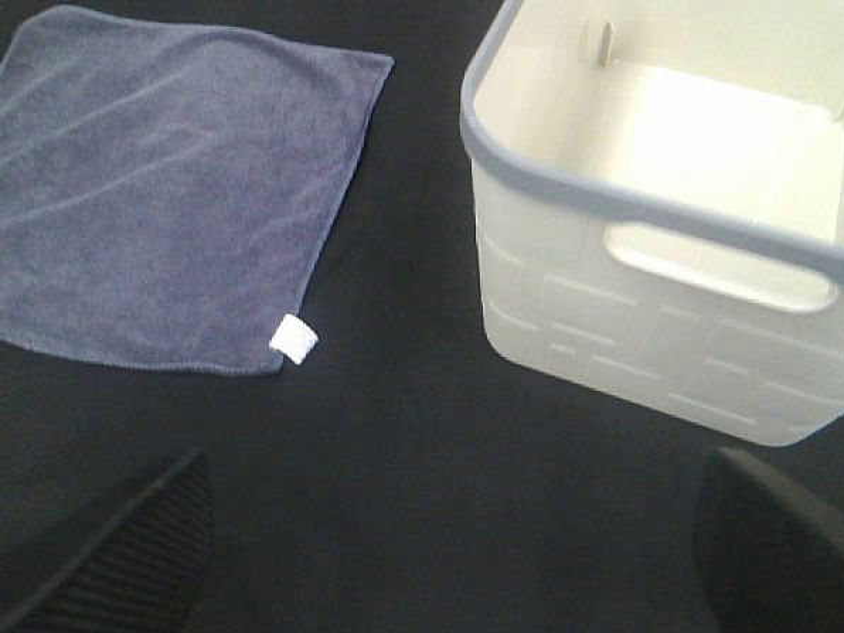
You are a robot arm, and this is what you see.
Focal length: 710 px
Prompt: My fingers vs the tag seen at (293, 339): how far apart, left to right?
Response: It's 4 inches to the left.

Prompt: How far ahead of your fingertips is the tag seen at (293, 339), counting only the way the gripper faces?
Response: Roughly 13 inches.

